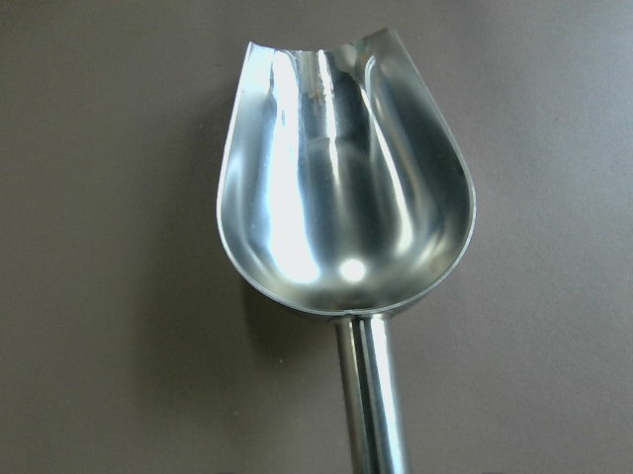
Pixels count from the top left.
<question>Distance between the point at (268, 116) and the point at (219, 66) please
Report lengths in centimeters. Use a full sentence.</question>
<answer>From the point at (268, 116) to the point at (219, 66) it is 6.6 cm.</answer>
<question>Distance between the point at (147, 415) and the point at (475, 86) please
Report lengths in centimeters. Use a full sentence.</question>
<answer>From the point at (147, 415) to the point at (475, 86) it is 21.8 cm.</answer>
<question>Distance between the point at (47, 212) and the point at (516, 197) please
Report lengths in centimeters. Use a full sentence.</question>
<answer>From the point at (47, 212) to the point at (516, 197) it is 22.3 cm.</answer>
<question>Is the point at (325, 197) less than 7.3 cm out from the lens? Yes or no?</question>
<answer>No</answer>
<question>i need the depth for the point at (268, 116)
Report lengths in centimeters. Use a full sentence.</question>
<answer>In this image, the depth of the point at (268, 116) is roughly 19.1 cm.</answer>
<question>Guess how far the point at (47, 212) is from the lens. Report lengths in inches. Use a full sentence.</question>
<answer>The point at (47, 212) sits 8.6 in from the camera.</answer>
